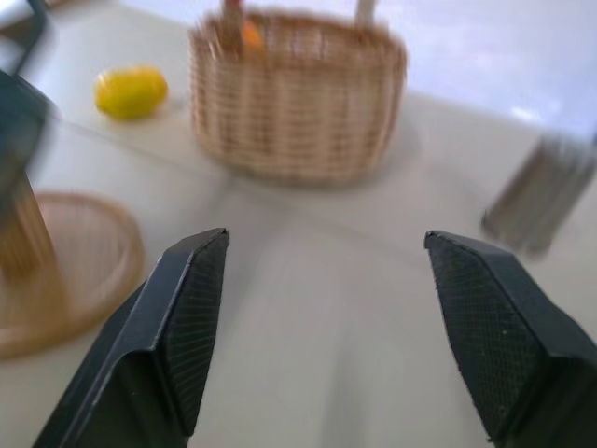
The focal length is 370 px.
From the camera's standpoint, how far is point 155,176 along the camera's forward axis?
337 millimetres

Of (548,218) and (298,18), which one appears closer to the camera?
(548,218)

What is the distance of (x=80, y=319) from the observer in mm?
204

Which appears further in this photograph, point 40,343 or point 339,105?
point 339,105

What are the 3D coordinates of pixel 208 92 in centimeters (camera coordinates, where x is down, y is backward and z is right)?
(-10.7, -30.0, -7.0)

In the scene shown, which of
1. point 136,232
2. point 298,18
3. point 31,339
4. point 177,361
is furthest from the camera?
point 298,18

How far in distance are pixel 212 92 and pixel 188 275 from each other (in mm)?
260

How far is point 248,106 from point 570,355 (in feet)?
0.889

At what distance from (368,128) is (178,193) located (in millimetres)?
178

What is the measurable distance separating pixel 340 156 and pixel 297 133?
0.153 ft

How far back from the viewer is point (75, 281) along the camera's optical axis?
22.2 centimetres

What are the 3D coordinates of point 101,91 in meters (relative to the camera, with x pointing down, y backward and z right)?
(-0.136, -0.373, -0.197)

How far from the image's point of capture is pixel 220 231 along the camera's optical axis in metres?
0.096

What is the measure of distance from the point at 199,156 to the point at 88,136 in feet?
0.370

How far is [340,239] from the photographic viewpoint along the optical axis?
0.304m

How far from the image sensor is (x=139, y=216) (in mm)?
291

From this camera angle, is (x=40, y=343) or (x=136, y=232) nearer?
(x=40, y=343)

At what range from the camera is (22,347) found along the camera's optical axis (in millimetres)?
191

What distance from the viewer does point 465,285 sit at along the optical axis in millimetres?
80

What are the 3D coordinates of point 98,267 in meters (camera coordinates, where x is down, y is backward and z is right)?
(0.028, -0.234, -0.125)

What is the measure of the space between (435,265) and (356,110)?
0.234 meters

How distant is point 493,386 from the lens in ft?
0.225

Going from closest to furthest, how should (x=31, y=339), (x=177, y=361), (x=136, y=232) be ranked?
(x=177, y=361)
(x=31, y=339)
(x=136, y=232)
